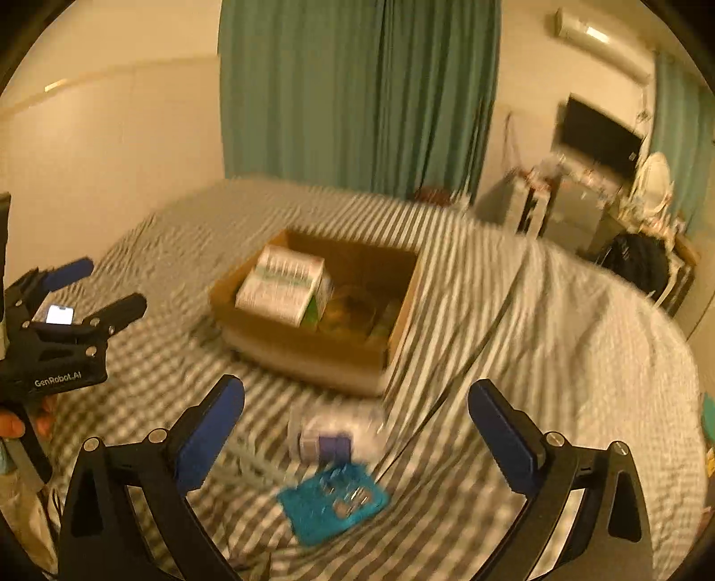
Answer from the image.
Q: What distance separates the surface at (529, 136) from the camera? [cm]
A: 150.2 centimeters
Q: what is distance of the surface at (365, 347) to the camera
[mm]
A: 243 millimeters
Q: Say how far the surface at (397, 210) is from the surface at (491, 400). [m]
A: 0.625 meters
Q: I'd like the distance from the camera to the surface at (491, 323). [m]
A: 0.385 meters
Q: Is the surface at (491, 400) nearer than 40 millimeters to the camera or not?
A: nope
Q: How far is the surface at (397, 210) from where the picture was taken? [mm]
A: 653 millimeters
